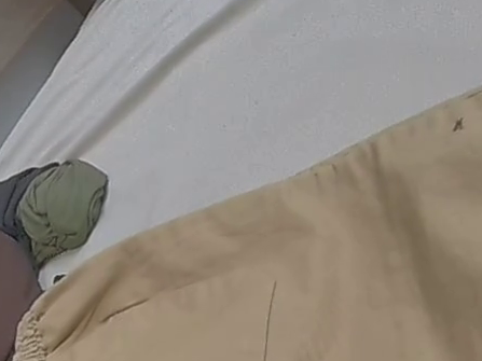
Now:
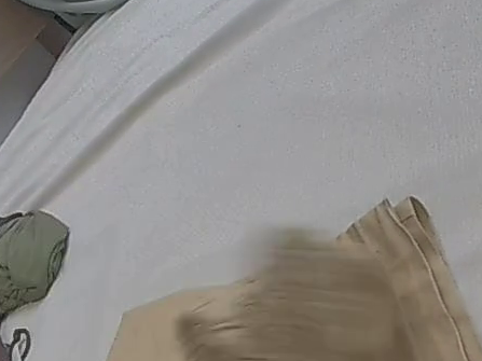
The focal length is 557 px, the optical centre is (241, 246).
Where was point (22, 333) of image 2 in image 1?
[62, 279]
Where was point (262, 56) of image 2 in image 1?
[303, 5]
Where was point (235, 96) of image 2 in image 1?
[276, 44]
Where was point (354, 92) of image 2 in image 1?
[400, 36]
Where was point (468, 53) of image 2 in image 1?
out of view
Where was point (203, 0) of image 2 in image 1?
out of view
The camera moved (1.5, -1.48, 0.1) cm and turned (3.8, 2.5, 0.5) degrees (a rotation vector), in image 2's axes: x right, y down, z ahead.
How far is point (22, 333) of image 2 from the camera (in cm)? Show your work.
In image 1: (62, 279)
Lens distortion: too large to triangulate
Depth by eye ≈ 51.4 cm
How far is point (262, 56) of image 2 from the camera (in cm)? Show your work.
In image 1: (303, 5)
Lens distortion: too large to triangulate
Depth by eye ≈ 54.0 cm
